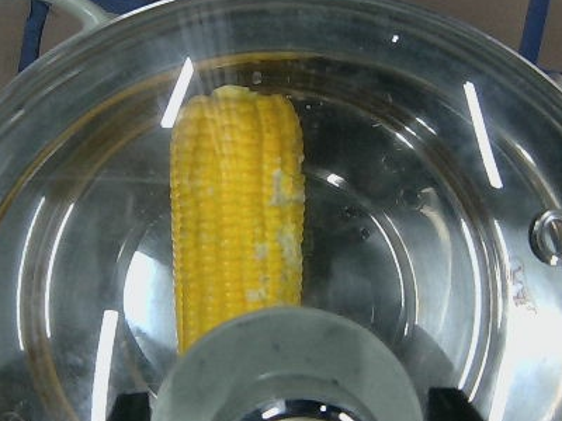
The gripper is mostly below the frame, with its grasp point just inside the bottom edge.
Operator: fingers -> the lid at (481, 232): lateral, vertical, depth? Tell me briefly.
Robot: Roughly 8.1 cm right, 2.9 cm up and 9.6 cm forward.
